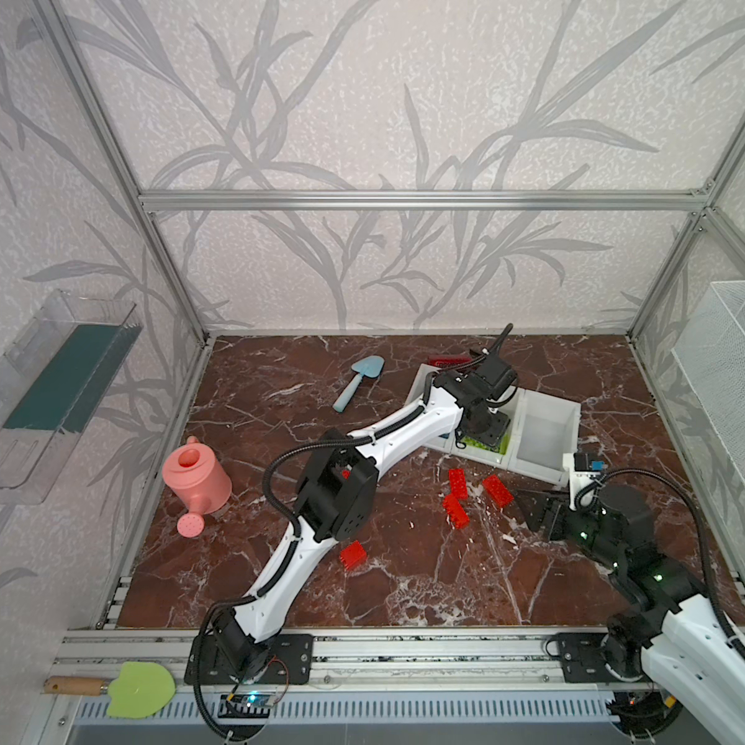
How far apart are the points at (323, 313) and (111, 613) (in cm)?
78.3
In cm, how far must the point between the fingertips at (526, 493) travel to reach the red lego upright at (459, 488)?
15.5
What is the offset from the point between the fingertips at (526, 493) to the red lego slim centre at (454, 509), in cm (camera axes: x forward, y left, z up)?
7.6, 11.9, -5.2
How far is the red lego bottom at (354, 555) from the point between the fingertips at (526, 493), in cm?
33.3
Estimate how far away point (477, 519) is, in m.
0.91
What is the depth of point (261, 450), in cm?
100.8
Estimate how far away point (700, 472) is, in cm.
102.0
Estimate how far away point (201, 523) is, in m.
0.79
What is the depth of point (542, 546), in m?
0.87
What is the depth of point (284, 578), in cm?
61.5
